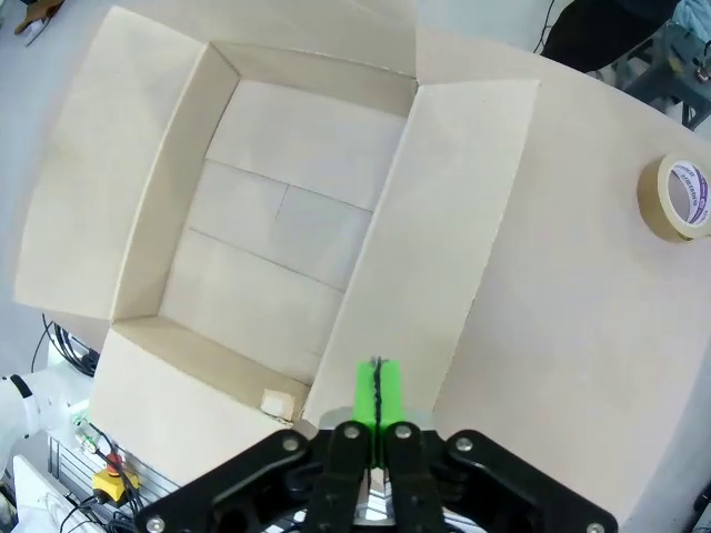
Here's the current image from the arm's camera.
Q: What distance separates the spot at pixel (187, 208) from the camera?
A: Roughly 48.5cm from the viewpoint.
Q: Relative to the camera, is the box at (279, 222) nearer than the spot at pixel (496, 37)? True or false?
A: True.
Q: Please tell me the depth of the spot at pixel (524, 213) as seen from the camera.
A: 42.8cm from the camera.
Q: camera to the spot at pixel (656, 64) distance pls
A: It's 86.3cm away.
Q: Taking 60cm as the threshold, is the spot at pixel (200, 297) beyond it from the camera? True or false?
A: False.
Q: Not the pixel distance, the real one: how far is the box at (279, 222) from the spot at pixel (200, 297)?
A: Somewhere around 14.3cm.
